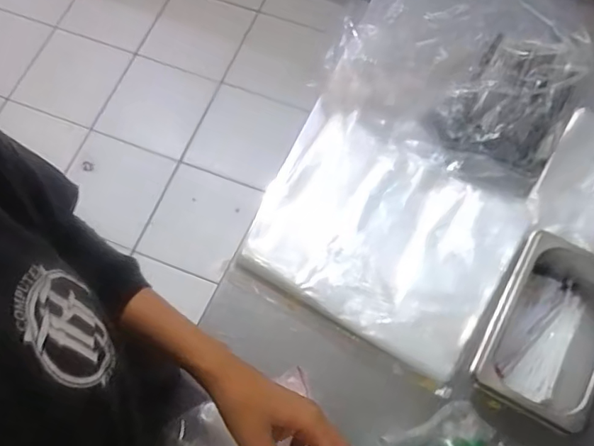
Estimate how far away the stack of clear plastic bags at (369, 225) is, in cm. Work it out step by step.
Edge pixels: (274, 178), (492, 295)
Actual size ~ 27.2 cm
Size in the image = sqrt((492 - 274)**2 + (295 - 178)**2) = 247 px
Focal length ~ 540 px
Distance from the camera = focal length * actual size / size in the image = 540 * 27.2 / 247 = 59.5 cm
